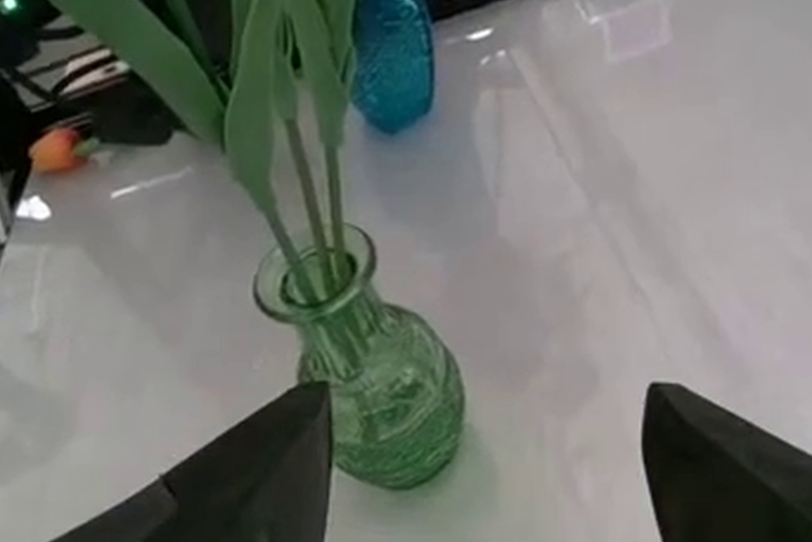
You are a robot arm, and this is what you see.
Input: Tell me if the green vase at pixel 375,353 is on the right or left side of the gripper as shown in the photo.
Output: left
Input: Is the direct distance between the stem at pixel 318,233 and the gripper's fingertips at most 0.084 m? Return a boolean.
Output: false
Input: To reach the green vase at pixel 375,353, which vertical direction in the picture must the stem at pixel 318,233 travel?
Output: down
